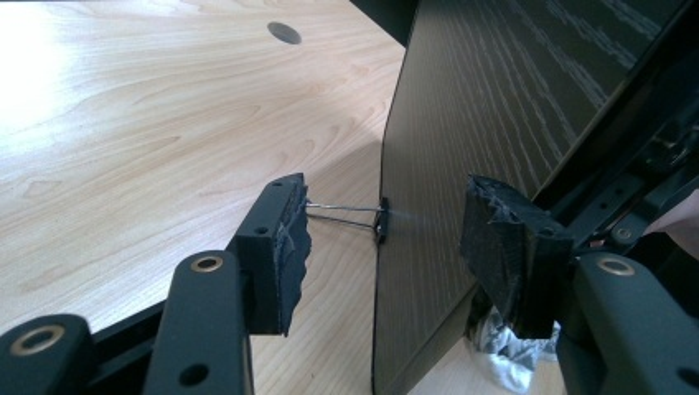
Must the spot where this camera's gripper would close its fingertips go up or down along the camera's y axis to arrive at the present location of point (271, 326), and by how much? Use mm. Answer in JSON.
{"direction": "down", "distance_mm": 28}

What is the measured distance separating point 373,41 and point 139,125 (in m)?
0.435

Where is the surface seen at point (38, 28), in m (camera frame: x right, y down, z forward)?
(-0.263, -0.143, 0.301)

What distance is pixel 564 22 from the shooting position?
95 mm

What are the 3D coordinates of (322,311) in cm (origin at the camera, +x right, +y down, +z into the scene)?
(-2.0, 8.5, 26.4)

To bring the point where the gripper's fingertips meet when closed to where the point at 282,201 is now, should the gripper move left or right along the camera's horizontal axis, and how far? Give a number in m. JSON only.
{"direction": "left", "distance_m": 0.027}

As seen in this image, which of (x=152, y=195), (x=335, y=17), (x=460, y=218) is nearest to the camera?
(x=460, y=218)

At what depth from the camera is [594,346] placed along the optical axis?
0.063 metres

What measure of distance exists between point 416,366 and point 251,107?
289 millimetres

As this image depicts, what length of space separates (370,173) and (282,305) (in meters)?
0.313

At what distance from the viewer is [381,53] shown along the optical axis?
0.594m

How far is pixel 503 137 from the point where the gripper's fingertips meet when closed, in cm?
5.1

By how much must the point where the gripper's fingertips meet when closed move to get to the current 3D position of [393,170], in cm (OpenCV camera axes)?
(3.1, -2.7, 22.1)

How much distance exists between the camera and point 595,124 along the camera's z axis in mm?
77

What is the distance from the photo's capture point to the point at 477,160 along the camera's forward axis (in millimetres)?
154

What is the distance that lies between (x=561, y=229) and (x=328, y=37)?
1.761 feet

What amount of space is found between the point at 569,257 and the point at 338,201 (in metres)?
0.274

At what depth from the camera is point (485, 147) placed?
0.476 feet

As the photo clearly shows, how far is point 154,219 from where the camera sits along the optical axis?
248mm

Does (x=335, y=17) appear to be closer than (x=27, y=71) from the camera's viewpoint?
No

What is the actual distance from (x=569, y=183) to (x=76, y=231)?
261 mm

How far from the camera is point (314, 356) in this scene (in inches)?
9.51

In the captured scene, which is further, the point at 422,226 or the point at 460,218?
the point at 422,226

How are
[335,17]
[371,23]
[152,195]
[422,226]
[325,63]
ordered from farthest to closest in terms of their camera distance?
[371,23] → [335,17] → [325,63] → [152,195] → [422,226]

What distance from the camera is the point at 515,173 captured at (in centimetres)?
10.6

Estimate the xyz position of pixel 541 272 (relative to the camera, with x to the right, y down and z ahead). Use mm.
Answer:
(40, 16, 74)

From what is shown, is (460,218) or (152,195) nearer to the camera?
(460,218)
